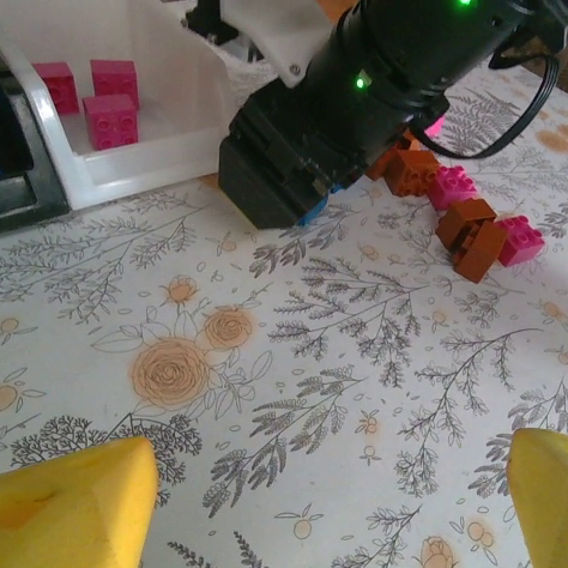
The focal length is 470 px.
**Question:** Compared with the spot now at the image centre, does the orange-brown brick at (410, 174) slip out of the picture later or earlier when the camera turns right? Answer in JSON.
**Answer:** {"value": "later"}

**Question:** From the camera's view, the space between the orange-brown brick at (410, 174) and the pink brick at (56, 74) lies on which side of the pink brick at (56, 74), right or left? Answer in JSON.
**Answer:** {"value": "right"}

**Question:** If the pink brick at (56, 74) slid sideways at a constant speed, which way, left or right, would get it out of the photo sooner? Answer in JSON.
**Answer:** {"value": "left"}

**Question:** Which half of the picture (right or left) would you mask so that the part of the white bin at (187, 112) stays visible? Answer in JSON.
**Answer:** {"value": "right"}

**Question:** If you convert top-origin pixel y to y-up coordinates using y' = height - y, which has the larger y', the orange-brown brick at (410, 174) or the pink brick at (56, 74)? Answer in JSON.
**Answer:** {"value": "the pink brick"}

